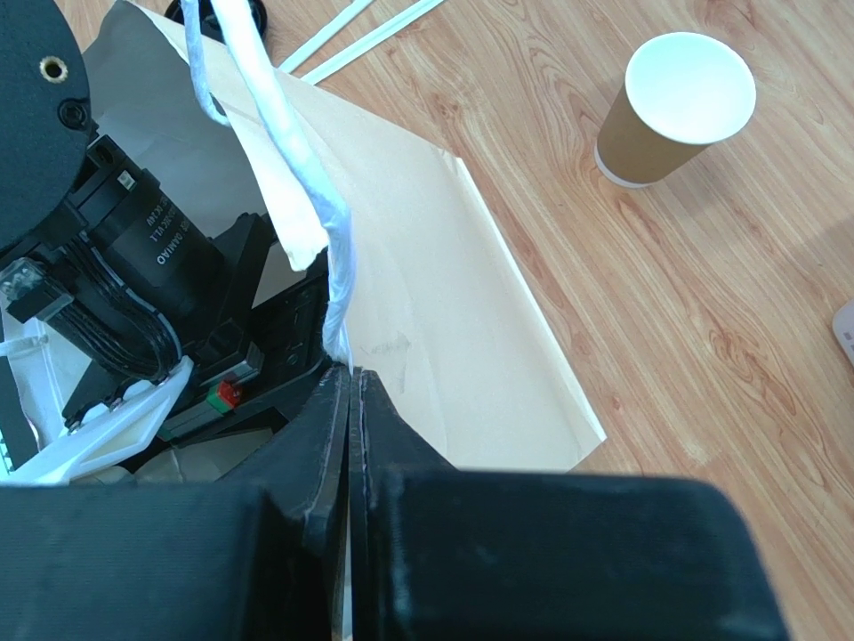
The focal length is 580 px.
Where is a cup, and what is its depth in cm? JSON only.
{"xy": [681, 108], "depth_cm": 39.0}
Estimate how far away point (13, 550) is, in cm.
3.2
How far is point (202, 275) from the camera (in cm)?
18.7
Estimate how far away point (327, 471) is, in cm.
8.3
